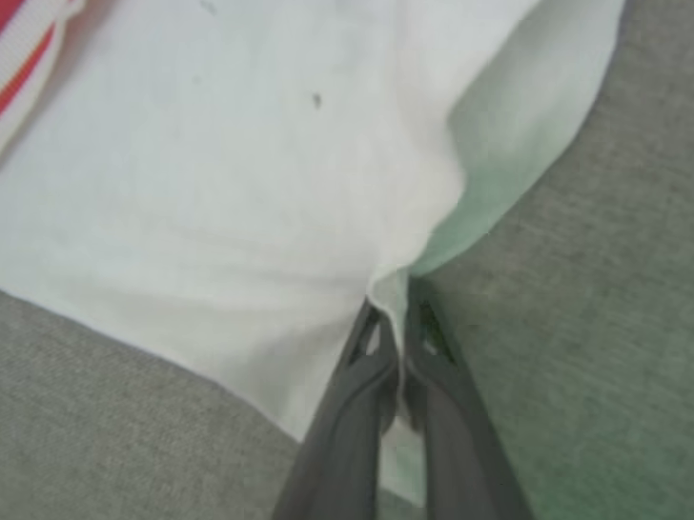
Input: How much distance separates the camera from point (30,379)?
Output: From the viewpoint of this photo, point (30,379) is 10.7 cm away.
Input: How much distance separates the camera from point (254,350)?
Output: From the viewpoint of this photo, point (254,350) is 9.5 cm away.
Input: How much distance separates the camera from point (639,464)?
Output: From the viewpoint of this photo, point (639,464) is 8.2 cm away.
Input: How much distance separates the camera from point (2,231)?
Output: From the viewpoint of this photo, point (2,231) is 10.3 cm away.
